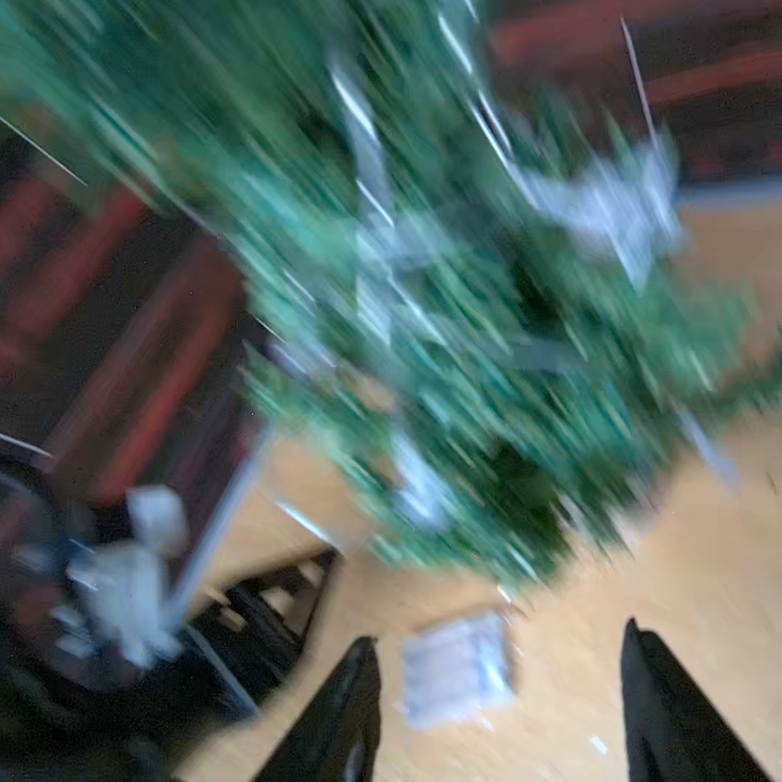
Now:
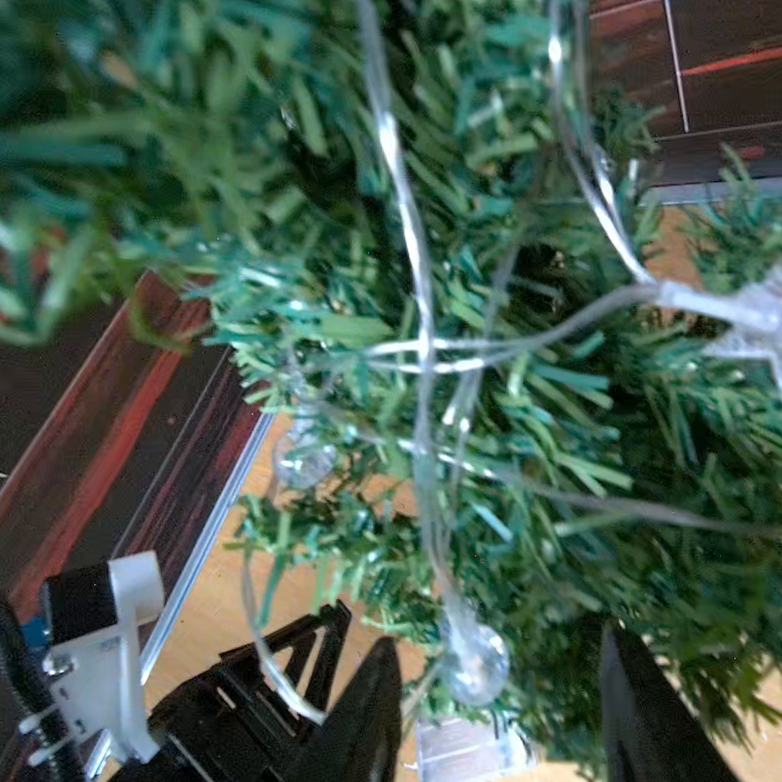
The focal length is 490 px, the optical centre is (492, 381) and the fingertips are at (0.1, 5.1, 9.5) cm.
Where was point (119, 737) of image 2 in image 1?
[146, 635]
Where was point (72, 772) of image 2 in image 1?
[109, 656]
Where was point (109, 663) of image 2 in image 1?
[138, 581]
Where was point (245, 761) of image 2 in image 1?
[255, 659]
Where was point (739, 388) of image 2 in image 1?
[611, 283]
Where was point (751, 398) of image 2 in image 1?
[620, 291]
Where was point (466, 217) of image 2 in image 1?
[415, 161]
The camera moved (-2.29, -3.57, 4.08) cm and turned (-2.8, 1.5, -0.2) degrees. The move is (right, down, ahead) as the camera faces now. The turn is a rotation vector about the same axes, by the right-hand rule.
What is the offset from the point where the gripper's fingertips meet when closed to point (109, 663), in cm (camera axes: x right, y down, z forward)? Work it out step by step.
In image 1: (138, 581)
Lens distortion: small
With the camera's turn undone = (138, 581) rotated by (2.8, -1.5, 0.2) degrees = (124, 556)
Disparity in y = 556 − 663 = -107 px
Pixels from centre = 556 − 381 = 175 px
Depth = (focal length × move down − pixels from centre × move ahead) ÷ disparity = (490 × (-3.57) − 175 × 4.08) ÷ (-107) = (-1749.3 − 714) ÷ (-107) = -2463.3 ÷ (-107) = 23.0 cm
Right of the camera ≈ -18.1 cm
Down from the camera ≈ 12.4 cm
From the fingertips = (right, down, depth) − fingertips = (-18.1, 12.4, 23.0) − (0.1, 5.1, 9.5) = (-18.2, 7.3, 13.5) cm
Between the fingers? no
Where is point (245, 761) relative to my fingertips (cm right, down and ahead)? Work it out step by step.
In image 1: (255, 659)
Lens distortion: small
With the camera's turn undone = (255, 659) rotated by (2.8, -1.5, 0.2) degrees = (244, 631)
Disparity in y = 631 − 761 = -130 px
Pixels from centre = 631 − 381 = 250 px
Depth = (focal length × move down − pixels from centre × move ahead) ÷ disparity = (490 × (-3.57) − 250 × 4.08) ÷ (-130) = (-1749.3 − 1020) ÷ (-130) = -2769.3 ÷ (-130) = 21.3 cm
Right of the camera ≈ -10.8 cm
Down from the camera ≈ 15.5 cm
From the fingertips = (right, down, depth) − fingertips = (-10.8, 15.5, 21.3) − (0.1, 5.1, 9.5) = (-10.9, 10.4, 11.8) cm
Between the fingers? no
